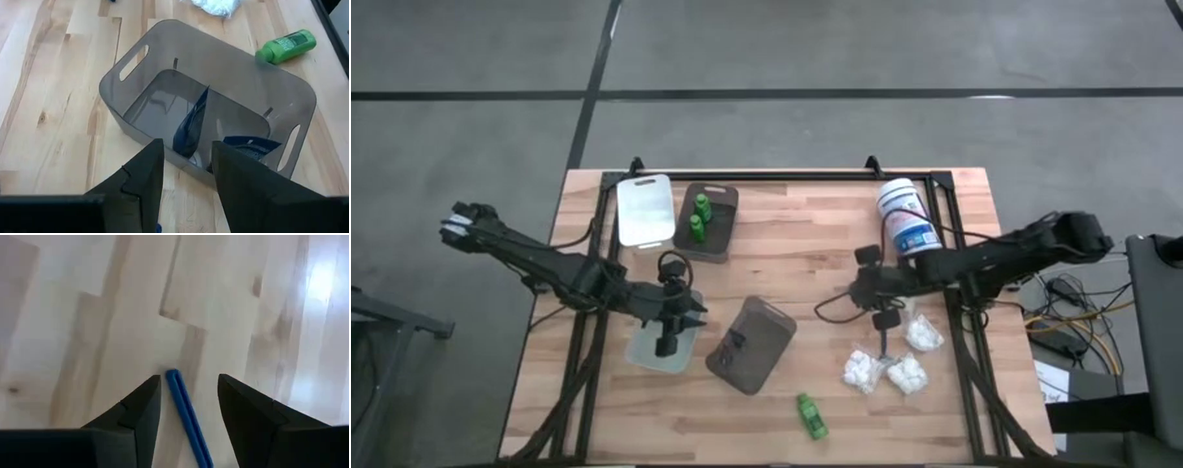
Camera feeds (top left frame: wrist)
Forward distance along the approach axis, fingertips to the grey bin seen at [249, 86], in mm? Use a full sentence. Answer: To be level with the grey bin seen at [249, 86], the gripper must still advance 182 mm.
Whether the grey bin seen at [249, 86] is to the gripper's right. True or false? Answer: true
